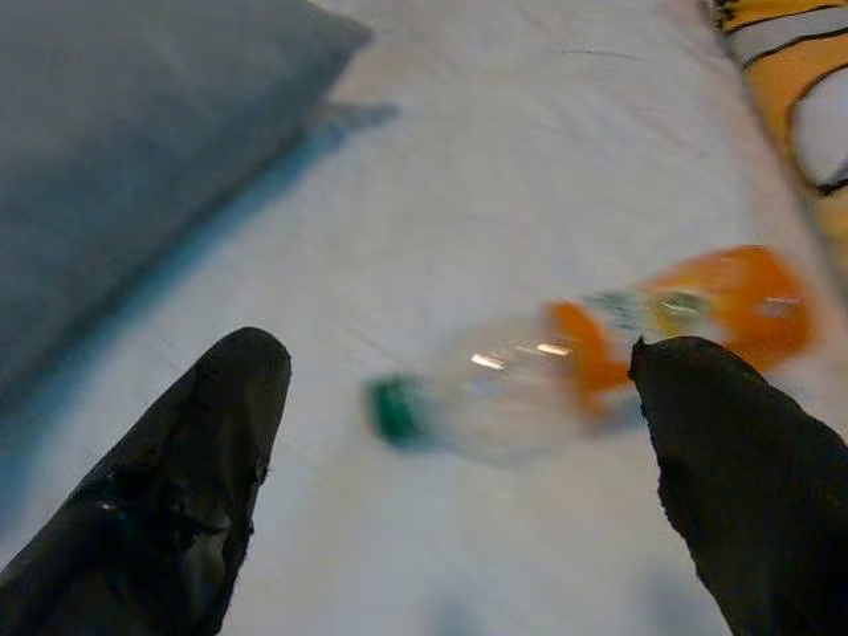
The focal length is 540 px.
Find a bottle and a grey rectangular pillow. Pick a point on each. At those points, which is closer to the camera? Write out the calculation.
Bottle: pixel (522, 383), depth ≈ 25.4 cm
Grey rectangular pillow: pixel (139, 106), depth ≈ 29.7 cm
Comparison: 25.4 < 29.7
Closer: bottle
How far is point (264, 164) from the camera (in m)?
0.404
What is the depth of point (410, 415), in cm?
22.7
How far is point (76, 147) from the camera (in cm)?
27.2
